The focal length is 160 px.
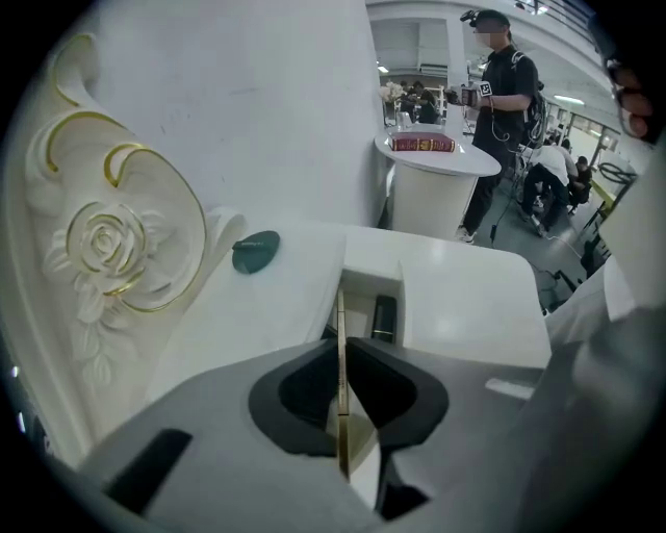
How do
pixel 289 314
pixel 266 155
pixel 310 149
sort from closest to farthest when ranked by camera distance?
pixel 289 314
pixel 266 155
pixel 310 149

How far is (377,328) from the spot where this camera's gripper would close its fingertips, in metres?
0.042

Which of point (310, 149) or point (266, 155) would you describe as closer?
point (266, 155)

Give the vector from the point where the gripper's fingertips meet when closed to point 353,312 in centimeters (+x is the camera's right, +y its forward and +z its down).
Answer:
(1.0, 6.0, 0.1)

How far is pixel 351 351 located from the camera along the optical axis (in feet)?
0.318

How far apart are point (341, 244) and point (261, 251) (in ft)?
0.250

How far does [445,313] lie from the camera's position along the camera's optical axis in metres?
0.164

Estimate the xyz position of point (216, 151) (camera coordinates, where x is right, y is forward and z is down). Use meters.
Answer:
(-0.150, 0.143, -0.141)

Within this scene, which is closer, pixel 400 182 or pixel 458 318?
pixel 458 318

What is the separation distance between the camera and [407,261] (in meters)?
0.221

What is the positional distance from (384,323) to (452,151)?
79.3 cm

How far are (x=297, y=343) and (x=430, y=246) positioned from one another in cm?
23.4

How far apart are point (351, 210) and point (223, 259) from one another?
0.533 metres

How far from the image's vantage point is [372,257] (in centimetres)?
23.7

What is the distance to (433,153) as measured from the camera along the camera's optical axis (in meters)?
0.512

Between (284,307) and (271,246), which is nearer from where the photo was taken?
(284,307)

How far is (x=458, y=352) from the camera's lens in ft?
0.442

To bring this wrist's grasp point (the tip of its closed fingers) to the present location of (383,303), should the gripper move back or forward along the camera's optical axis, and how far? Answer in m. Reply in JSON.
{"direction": "forward", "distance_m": 0.040}

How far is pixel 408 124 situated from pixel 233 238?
1390 mm

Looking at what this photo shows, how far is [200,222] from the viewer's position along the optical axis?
0.394ft

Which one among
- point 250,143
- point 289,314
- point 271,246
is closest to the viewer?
point 289,314

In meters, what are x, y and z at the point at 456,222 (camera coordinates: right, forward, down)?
(0.605, 0.676, -0.212)

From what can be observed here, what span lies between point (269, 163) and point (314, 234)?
17.7cm

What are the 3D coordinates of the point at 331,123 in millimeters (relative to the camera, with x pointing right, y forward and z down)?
(-17, 352, -392)

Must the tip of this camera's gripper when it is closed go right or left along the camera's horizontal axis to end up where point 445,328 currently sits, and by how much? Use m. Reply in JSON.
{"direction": "right", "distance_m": 0.118}

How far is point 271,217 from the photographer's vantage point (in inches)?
9.99

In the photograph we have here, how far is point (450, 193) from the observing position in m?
0.537
